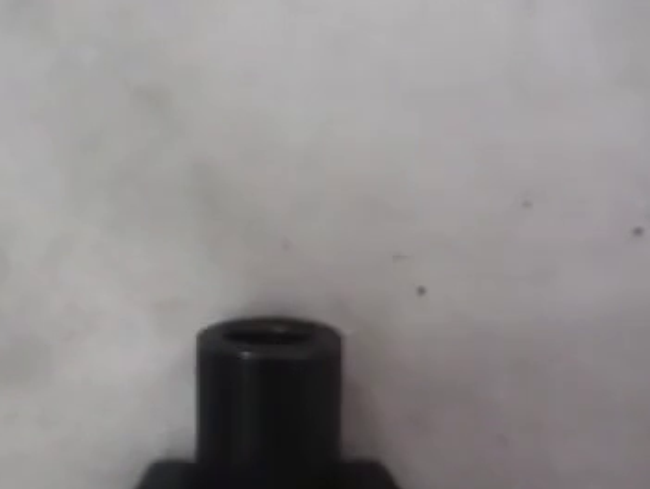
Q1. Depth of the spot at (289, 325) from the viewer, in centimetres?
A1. Roughly 11.3 cm

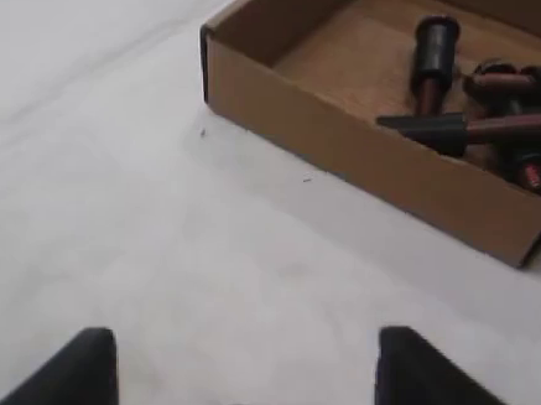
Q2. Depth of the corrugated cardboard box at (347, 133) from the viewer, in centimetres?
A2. Roughly 22.5 cm

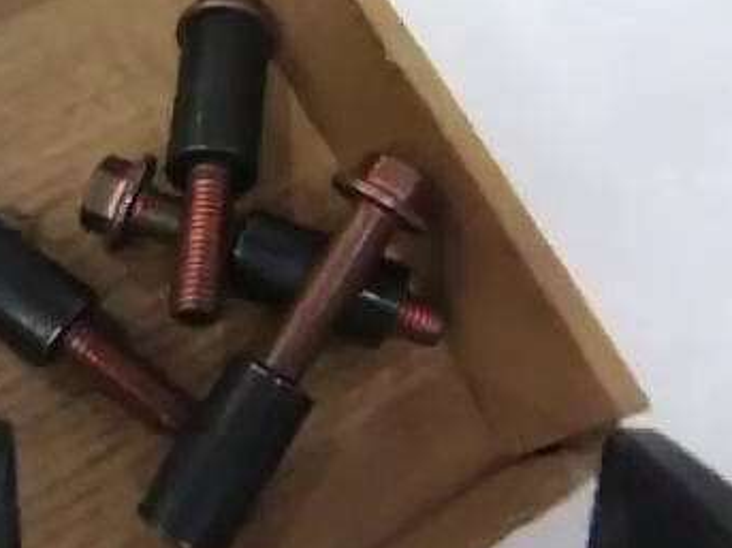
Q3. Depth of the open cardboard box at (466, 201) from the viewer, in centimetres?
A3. Roughly 18.6 cm

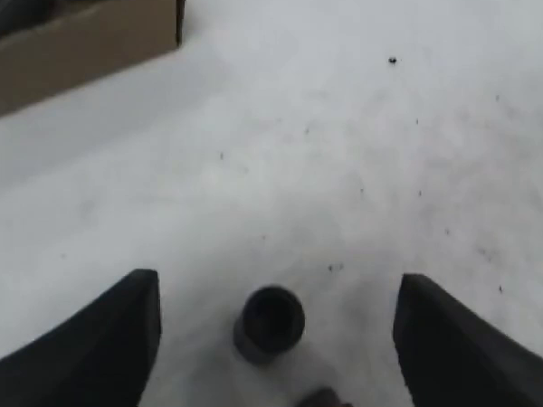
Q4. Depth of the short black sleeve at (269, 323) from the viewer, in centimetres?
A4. Roughly 12.6 cm

